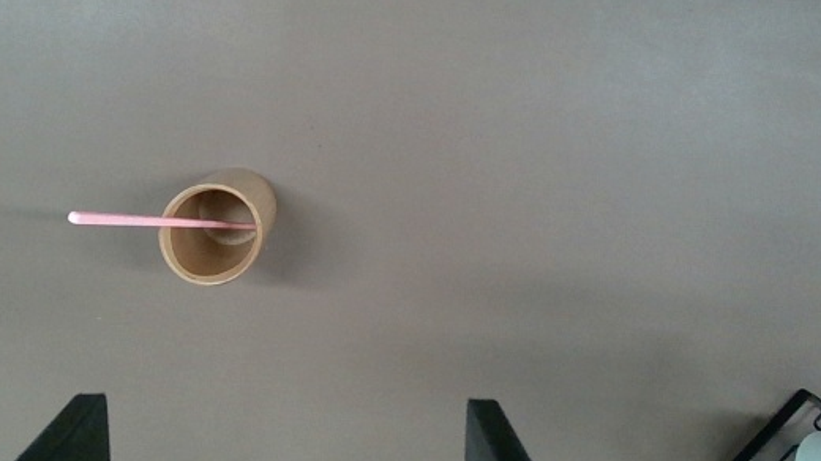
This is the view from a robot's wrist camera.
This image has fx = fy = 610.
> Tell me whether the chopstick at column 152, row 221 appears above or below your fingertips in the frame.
Above.
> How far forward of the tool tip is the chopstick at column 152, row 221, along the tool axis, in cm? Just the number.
29.4
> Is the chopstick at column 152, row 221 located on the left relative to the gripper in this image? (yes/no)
Yes.
